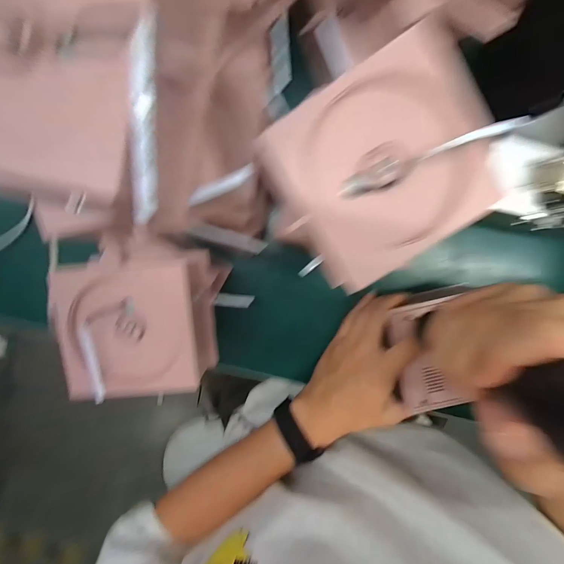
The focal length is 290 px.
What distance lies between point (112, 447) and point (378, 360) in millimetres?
1126

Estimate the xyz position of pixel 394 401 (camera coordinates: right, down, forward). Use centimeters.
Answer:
(11.6, 12.4, 30.4)

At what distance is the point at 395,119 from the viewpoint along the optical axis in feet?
0.548

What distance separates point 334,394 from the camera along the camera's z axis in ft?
0.995

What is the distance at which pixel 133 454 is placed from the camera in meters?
1.099

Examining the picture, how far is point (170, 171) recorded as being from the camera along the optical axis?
0.141 metres

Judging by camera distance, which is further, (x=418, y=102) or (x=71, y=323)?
(x=71, y=323)

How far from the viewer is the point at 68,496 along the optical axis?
3.155ft

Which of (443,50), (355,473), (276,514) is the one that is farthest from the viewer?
(355,473)

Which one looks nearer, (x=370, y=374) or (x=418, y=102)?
(x=418, y=102)

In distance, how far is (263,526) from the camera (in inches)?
9.87

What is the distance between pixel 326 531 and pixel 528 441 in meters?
0.194

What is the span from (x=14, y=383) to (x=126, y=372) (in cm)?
75.2

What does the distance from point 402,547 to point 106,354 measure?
10.94 inches

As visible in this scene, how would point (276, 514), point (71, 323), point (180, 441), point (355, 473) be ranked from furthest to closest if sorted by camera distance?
point (180, 441) → point (355, 473) → point (276, 514) → point (71, 323)

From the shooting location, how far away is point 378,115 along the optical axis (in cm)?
16.6

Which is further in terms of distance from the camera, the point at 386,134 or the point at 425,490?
the point at 425,490

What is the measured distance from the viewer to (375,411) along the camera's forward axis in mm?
290

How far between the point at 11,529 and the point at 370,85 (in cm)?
144.3

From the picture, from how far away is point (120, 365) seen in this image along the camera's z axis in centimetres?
23.6

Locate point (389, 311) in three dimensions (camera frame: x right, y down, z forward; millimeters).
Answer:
(107, 30, 292)

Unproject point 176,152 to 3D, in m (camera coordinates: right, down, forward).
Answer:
(-0.051, -0.062, 0.141)
